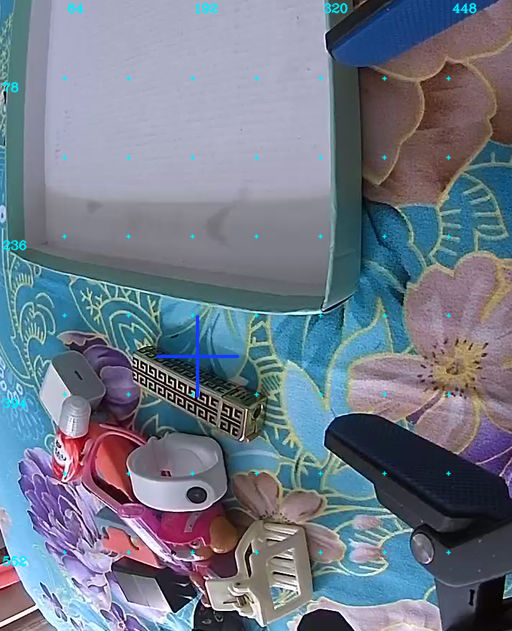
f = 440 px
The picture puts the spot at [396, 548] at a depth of 0.180m.
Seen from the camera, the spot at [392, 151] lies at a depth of 0.149m.
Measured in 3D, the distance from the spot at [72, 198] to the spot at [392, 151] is 0.200m.
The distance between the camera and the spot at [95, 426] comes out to 0.261m.
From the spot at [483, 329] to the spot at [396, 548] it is 0.110m.
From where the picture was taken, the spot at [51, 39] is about 0.238m away.
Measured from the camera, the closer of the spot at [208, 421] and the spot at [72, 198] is the spot at [208, 421].
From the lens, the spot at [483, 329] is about 0.145m away.
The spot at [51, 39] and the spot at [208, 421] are 0.271m apart.
